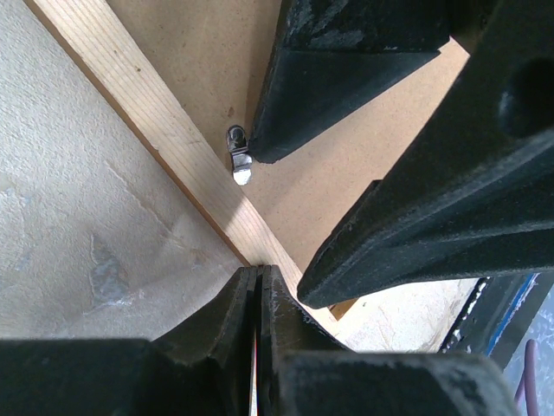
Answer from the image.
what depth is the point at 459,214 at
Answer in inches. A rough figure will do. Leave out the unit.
3
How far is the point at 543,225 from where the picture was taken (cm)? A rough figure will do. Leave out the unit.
7
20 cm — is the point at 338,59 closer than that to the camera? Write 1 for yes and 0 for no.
1
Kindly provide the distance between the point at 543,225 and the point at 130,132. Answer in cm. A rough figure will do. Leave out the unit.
12
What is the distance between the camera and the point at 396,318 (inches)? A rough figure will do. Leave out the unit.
10
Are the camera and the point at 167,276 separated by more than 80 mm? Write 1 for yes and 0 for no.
1
